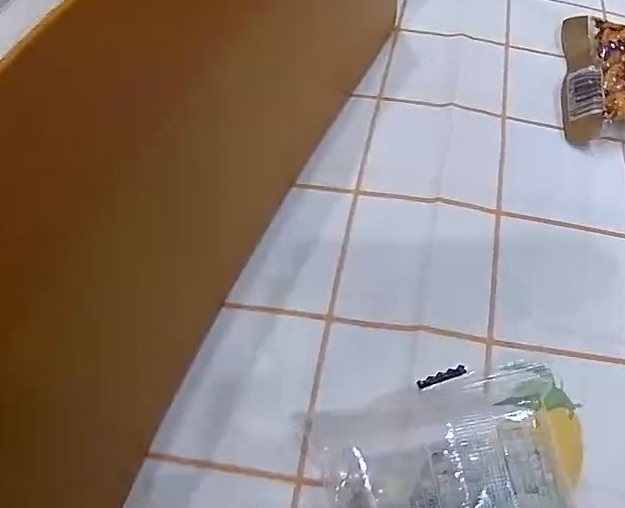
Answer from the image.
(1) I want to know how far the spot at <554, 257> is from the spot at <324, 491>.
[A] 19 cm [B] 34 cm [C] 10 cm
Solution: [C] 10 cm
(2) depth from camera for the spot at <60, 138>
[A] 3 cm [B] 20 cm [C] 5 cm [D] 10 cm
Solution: [D] 10 cm
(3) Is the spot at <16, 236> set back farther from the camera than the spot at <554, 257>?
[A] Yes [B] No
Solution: [B] No
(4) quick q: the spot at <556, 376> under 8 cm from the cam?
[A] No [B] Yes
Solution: [A] No
